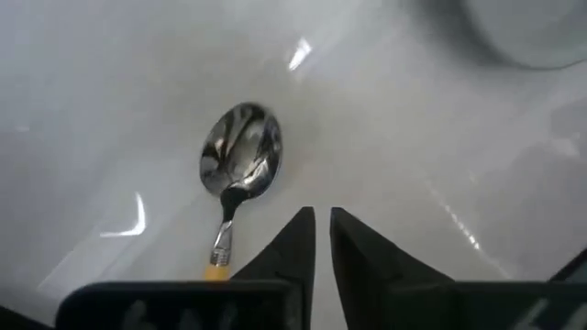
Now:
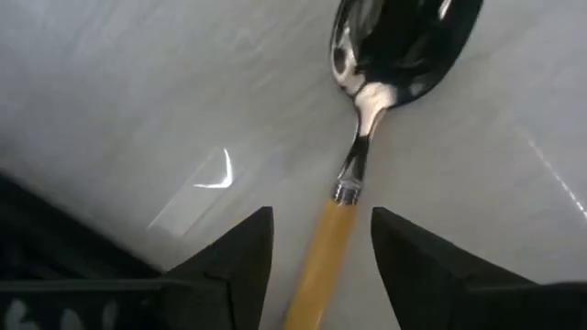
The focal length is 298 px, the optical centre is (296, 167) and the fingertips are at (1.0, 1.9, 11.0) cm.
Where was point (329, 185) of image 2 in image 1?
[209, 252]
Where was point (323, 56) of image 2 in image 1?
[195, 172]
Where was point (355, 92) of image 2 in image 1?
[217, 193]
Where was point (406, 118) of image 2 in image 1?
[255, 208]
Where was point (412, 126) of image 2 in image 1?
[260, 213]
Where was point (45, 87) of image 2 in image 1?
out of view
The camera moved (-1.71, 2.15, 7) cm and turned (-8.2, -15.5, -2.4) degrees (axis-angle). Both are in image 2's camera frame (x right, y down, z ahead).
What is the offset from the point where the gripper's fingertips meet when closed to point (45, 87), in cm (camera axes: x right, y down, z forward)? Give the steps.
In image 1: out of view, so can't triangulate
Depth ≈ 11.5 cm
Right of the camera = (x - centre x) * depth / focal length = (45 - 296) * 11.5 / 298 = -9.7 cm
Down from the camera = (y - centre y) * depth / focal length = (87 - 167) * 11.5 / 298 = -3.1 cm
Offset = (right, down, depth) - fingertips = (-9.7, -3.1, 11.5) - (1.0, 1.9, 11.0) = (-10.7, -5.0, 0.5) cm
Between the fingers? no
